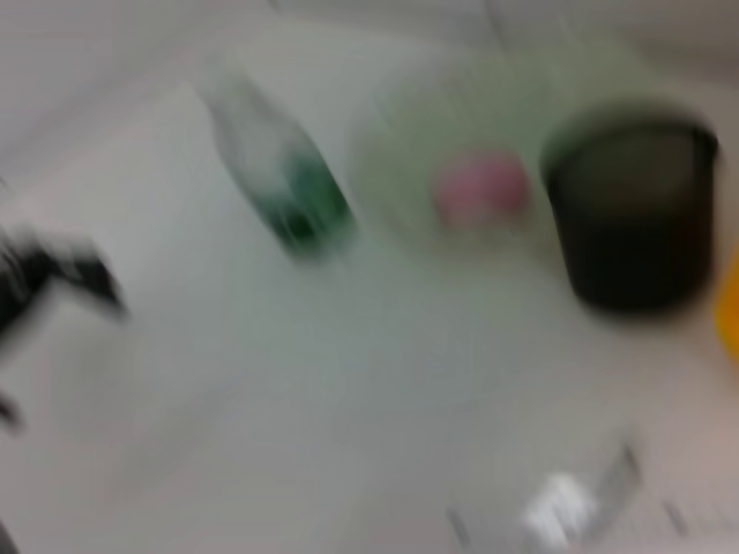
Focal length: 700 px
From the camera's point of view, which is nearer: the ruler located at column 579, row 495 or the bottle located at column 283, row 174?
The ruler is closer.
From the camera's point of view, which is nearer: the pen holder located at column 635, row 215 or the spot at column 546, row 80?
The pen holder located at column 635, row 215 is closer.
From the camera's point of view, which is nearer: the spot at column 52, row 149 or the spot at column 529, row 414?
The spot at column 529, row 414 is closer.
From the camera's point of view, which is nearer: the spot at column 106, row 52 or the spot at column 303, row 506?
The spot at column 303, row 506 is closer.
From the camera's point of view, which is nearer: the spot at column 342, row 66 or the spot at column 461, row 313?
The spot at column 461, row 313 is closer.
